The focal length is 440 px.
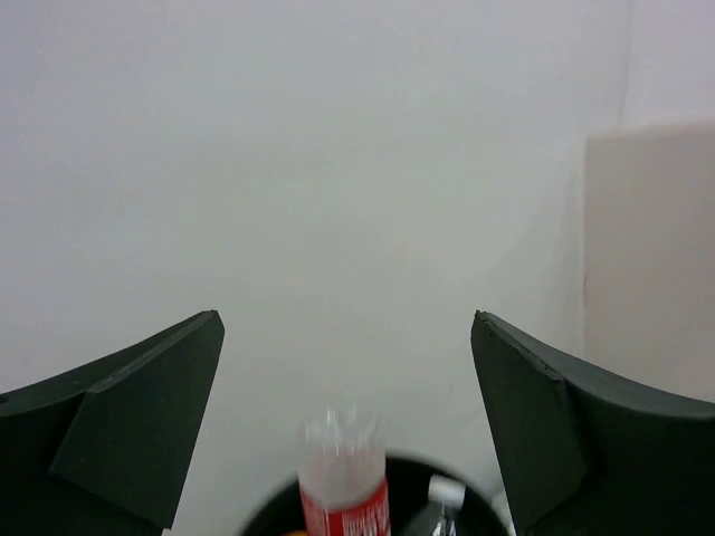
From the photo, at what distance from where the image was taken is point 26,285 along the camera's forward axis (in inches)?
13.35

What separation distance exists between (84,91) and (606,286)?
0.775 metres

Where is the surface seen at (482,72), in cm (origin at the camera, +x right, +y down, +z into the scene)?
(15.5, -25.3, 56.1)

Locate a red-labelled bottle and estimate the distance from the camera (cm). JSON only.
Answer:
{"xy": [343, 481], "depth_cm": 29.3}

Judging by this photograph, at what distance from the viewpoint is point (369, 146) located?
0.489 metres

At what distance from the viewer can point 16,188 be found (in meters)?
0.326

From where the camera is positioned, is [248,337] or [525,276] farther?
[525,276]

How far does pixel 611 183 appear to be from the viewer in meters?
0.690

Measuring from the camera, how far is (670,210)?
0.636 m

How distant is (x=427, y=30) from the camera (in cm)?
50.4

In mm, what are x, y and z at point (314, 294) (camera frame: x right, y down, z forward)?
(-52, 28, 484)

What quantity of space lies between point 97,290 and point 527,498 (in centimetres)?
37.5

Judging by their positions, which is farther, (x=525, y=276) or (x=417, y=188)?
(x=525, y=276)

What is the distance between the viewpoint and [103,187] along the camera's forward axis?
0.356 metres

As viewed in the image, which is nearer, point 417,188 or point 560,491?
point 560,491

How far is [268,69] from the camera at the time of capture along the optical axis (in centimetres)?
41.3

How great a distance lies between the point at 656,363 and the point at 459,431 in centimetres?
35.4

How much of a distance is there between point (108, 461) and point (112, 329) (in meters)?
0.337
